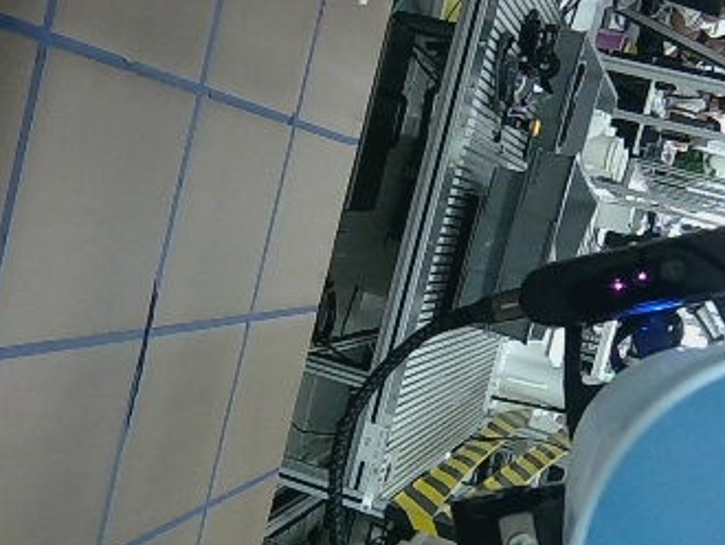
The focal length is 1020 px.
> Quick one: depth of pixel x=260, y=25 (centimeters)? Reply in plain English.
It's about 106.9 centimetres away.
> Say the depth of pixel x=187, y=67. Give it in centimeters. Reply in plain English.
Roughly 95.4 centimetres from the viewpoint.
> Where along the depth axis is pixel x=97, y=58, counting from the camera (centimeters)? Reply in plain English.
82.3 centimetres.
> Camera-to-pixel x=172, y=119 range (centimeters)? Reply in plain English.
Roughly 95.3 centimetres from the viewpoint.
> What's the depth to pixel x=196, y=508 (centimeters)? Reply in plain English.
It's roughly 123.6 centimetres from the lens.
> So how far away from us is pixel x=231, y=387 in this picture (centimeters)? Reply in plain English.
124.2 centimetres.
